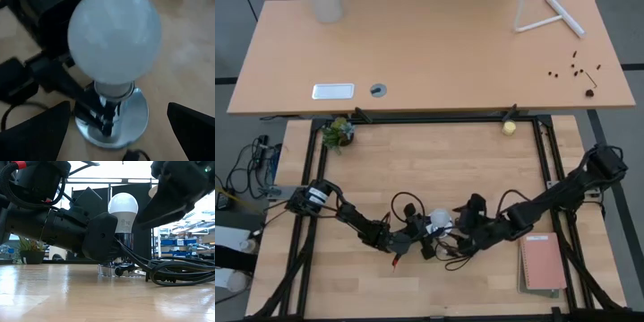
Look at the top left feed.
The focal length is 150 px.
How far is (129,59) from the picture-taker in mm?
82

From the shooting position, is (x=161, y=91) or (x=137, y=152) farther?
(x=161, y=91)

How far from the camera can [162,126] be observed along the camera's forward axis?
0.195m

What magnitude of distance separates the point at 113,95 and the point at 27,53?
0.209 m

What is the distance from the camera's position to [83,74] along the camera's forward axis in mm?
241

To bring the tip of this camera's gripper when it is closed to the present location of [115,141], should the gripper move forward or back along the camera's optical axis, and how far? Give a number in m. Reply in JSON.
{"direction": "forward", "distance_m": 0.067}

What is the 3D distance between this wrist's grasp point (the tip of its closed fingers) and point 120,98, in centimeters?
2.8

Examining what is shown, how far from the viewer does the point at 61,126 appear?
0.285 feet

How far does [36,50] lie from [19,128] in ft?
0.778

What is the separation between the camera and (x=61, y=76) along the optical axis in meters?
0.151

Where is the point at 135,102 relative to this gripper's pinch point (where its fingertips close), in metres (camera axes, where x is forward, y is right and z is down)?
(0.098, 0.030, 0.012)

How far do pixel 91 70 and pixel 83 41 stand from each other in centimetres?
1.7

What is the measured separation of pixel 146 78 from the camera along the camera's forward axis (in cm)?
24.2

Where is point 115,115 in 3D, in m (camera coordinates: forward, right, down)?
(0.175, 0.010, 0.042)

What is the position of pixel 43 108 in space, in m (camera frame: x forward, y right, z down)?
(0.202, -0.091, 0.039)

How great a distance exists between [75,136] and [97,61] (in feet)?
0.438

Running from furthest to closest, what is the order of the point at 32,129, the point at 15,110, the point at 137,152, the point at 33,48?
the point at 33,48 → the point at 15,110 → the point at 137,152 → the point at 32,129

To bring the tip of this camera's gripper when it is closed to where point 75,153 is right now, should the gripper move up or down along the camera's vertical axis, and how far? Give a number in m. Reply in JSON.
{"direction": "down", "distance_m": 0.068}

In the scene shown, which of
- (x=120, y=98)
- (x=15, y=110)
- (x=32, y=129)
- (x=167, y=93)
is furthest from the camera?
(x=167, y=93)

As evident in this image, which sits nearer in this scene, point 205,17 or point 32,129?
point 32,129

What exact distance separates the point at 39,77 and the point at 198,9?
1.434 feet

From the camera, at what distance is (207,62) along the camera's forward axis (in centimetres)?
27.3

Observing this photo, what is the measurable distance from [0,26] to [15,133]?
1.108 feet

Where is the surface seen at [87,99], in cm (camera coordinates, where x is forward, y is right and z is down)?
(15.6, -2.2, 2.1)

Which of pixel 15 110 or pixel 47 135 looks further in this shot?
pixel 15 110

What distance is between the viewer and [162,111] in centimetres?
20.8

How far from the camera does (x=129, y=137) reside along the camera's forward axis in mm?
180
